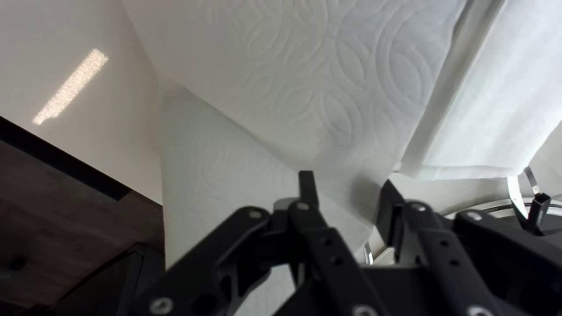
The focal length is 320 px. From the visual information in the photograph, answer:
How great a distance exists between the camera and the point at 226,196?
0.670 ft

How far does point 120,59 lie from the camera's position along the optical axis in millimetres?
318

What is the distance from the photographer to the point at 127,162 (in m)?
0.402

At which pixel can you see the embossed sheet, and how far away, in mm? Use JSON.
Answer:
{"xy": [307, 88], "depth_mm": 165}

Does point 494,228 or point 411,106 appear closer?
point 494,228

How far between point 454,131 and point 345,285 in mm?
139

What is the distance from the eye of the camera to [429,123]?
18.4 centimetres

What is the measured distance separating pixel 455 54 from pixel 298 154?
96 millimetres

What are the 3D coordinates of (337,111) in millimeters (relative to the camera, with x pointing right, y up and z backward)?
(27, 24, -161)

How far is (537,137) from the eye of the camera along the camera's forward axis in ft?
0.635

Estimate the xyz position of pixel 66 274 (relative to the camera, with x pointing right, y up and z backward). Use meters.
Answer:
(-1.303, -0.697, -1.940)

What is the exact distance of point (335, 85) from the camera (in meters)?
0.157

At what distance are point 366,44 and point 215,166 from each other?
119mm

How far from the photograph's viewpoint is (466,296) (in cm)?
7.4

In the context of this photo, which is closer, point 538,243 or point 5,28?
point 538,243

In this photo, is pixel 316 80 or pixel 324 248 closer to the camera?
pixel 324 248

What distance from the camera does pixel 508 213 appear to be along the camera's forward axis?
504mm

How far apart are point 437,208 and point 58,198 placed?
1.695 m
